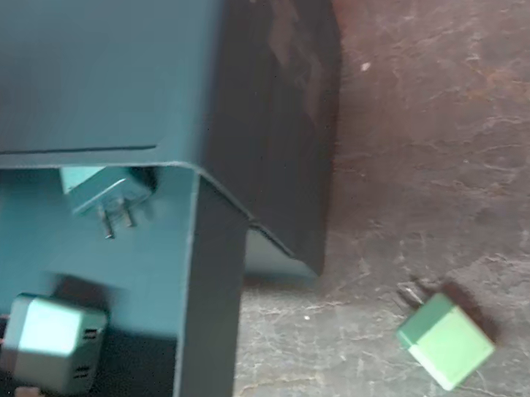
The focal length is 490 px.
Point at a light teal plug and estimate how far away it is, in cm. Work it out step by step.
Pixel: (441, 338)
Edge pixels: (420, 363), (468, 317)
Size in pixels = sqrt((468 - 420)^2 + (363 - 317)^2) = 66 px
Actual size ≈ 4.0 cm
Depth = focal length * actual size / size in pixels = 490 * 4.0 / 66 = 29.7 cm
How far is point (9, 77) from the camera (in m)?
0.248
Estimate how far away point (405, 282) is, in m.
0.354
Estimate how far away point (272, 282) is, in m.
0.395
